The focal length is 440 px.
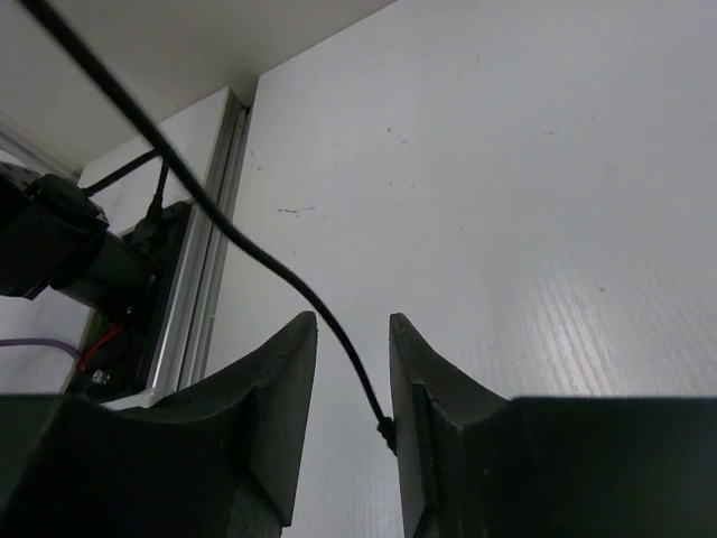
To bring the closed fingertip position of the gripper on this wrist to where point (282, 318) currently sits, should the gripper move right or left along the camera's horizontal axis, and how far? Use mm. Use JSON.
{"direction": "left", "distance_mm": 54}

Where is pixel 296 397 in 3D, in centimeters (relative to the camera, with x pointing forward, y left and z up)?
(11.3, 1.9, -3.4)

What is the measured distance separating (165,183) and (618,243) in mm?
415

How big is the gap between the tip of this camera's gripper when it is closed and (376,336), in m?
0.12

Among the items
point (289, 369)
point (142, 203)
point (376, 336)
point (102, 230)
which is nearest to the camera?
point (289, 369)

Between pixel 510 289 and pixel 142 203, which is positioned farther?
pixel 142 203

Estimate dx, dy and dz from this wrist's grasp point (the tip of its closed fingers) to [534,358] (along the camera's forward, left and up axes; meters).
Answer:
(0.066, -0.087, -0.026)

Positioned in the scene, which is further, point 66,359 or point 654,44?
point 66,359

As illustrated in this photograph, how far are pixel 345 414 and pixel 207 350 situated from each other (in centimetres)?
13.9

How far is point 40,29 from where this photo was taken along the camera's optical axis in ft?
1.59

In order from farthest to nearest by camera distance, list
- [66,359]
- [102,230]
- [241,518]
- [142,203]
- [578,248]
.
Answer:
[142,203]
[66,359]
[102,230]
[578,248]
[241,518]

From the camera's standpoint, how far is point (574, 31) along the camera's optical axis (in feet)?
1.06

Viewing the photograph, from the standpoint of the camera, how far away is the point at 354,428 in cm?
23.9

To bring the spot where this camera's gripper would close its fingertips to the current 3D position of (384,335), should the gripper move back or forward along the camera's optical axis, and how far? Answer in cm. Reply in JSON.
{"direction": "forward", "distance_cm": 11.2}

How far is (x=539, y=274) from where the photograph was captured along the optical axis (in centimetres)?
23.7

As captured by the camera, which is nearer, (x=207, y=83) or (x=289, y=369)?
(x=289, y=369)

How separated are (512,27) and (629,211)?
0.21 meters

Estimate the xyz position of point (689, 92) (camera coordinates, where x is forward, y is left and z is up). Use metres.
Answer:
(0.253, -0.187, 0.101)

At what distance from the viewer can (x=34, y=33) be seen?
489 mm

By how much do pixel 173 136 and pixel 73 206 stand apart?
0.873 feet

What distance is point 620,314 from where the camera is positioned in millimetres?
207

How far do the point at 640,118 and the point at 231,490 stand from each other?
0.29 meters

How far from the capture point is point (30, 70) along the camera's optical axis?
1.720ft

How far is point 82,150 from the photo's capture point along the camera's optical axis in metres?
0.62

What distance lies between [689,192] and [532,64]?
6.27 inches

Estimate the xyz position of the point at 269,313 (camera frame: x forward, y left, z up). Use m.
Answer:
(0.316, 0.071, -0.034)

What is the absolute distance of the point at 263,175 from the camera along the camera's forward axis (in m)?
0.42
